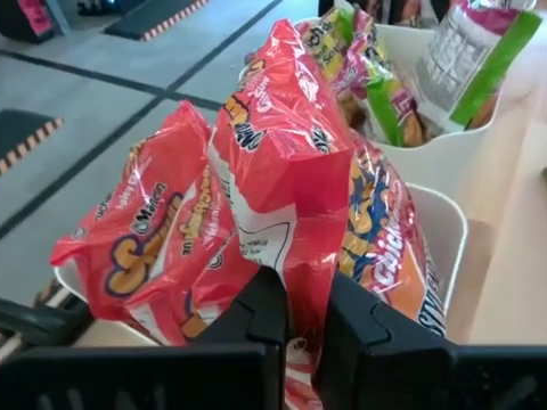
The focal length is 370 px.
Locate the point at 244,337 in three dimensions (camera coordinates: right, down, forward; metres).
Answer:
(-0.005, 0.022, 0.060)

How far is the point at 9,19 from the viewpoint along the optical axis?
8.642ft

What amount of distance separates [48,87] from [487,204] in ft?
8.571

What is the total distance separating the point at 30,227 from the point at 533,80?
67.17 inches

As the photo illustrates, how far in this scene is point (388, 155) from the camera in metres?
0.270

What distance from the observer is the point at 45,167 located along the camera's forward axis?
173.2 centimetres

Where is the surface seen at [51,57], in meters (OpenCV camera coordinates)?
(-1.556, -1.035, 2.522)

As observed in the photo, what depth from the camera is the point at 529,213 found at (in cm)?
29.0

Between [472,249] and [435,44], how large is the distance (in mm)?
147

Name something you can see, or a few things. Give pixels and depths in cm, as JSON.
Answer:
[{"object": "red-orange packet", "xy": [280, 171], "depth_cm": 8.2}]

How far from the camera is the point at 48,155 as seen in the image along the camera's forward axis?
178.9 cm

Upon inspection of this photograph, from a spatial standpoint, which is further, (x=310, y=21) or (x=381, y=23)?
(x=381, y=23)

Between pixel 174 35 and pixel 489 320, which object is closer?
pixel 489 320

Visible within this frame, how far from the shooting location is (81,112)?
6.608 feet

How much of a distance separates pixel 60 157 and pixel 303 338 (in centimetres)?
199.9

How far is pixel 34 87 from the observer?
2.266 meters

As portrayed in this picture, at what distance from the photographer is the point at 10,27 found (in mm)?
2696

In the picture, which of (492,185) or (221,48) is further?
(221,48)
